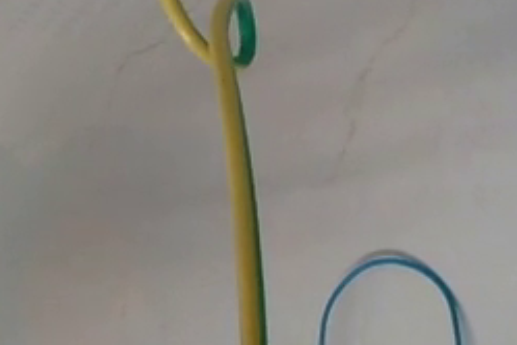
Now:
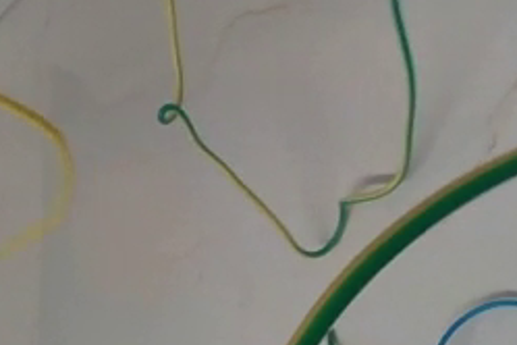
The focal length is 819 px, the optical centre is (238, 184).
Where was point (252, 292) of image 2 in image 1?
[171, 309]
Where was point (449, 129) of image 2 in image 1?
[314, 125]
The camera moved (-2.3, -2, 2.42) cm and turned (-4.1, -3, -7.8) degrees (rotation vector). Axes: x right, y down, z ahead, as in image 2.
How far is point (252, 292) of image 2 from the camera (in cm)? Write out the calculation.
In image 1: (171, 309)
Lens distortion: small
Corrected for the turn = (171, 309) rotated by (4.1, 3, 7.8) degrees = (202, 242)
Disparity in x = 202 − 252 = -50 px
Pixels from centre = 202 − 238 = -36 px
Depth = (focal length × move right − pixels from centre × move ahead) ÷ disparity = (819 × (-2.3) − (-36) × 2.42) ÷ (-50) = (-1883.7 − (-87.12)) ÷ (-50) = -1796.58 ÷ (-50) = 35.9 cm
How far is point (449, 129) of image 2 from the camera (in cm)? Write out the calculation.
In image 1: (314, 125)
Lens distortion: small
Corrected for the turn = (314, 125) rotated by (4.1, 3, 7.8) degrees = (370, 79)
Disparity in x = 370 − 449 = -79 px
Pixels from centre = 370 − 238 = 132 px
Depth = (focal length × move right − pixels from centre × move ahead) ÷ disparity = (819 × (-2.3) − 132 × 2.42) ÷ (-79) = (-1883.7 − 319.44) ÷ (-79) = -2203.14 ÷ (-79) = 27.9 cm
